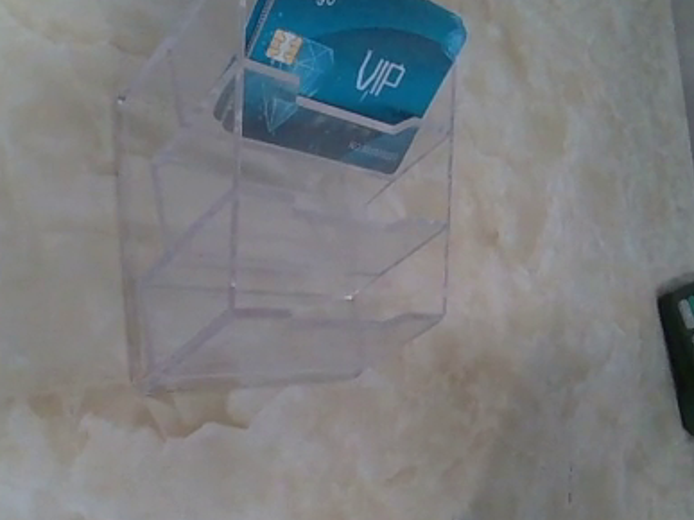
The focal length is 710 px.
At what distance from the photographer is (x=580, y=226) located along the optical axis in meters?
0.485

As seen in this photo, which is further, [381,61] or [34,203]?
[381,61]

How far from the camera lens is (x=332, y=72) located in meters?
0.227

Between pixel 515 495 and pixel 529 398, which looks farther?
pixel 529 398

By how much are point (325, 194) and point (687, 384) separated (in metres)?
0.396

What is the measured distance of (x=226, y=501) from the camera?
0.225 meters

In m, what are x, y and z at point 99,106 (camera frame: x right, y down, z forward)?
(-0.078, -0.049, 0.219)

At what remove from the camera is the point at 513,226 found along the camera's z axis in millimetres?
415

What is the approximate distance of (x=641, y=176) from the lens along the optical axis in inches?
23.39

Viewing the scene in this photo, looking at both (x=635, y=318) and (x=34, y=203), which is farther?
(x=635, y=318)

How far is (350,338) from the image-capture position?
28.2 centimetres

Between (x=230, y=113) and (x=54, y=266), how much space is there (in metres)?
0.067

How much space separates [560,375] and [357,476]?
0.192 metres

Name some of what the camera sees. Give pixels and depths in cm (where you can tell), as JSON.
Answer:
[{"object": "clear tiered stand", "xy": [225, 286]}, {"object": "blue card", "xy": [352, 61], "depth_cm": 23.0}]

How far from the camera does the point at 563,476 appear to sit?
0.407 m

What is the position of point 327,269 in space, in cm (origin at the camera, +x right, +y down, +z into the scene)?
(-0.8, 0.4, 28.5)

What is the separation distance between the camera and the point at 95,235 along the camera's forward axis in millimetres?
209
